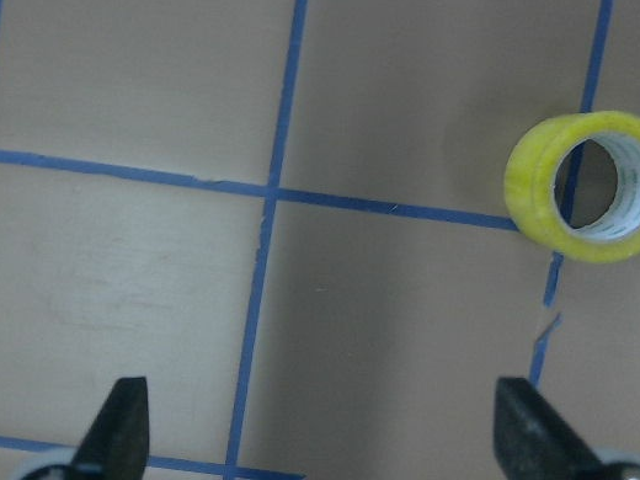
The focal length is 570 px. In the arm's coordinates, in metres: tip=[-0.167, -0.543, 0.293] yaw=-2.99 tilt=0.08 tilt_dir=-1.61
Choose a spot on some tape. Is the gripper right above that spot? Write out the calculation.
Tape: pixel (629, 227)
Spot straight below the gripper: (285, 243)
Error right in the picture ~ 0.262 m
Error up in the picture ~ 0.013 m
Picture right, in the arm's axes = (cos(yaw), sin(yaw)) = (cos(-2.99), sin(-2.99)) = (-0.989, -0.151)
Picture up, in the arm's axes = (-sin(yaw), cos(yaw)) = (0.151, -0.989)
Move = error right * picture right + error up * picture up = 0.262 * (-0.989, -0.151) + 0.013 * (0.151, -0.989) = (-0.257, -0.052) m
Target = tip + move = (-0.167, -0.543) + (-0.257, -0.052) = (-0.424, -0.595) m
Distance to move = sqrt((-0.257)**2 + (-0.052)**2) = 0.262 m
Lined up (within 0.02 m)? 0.262 >= 0.02, so no
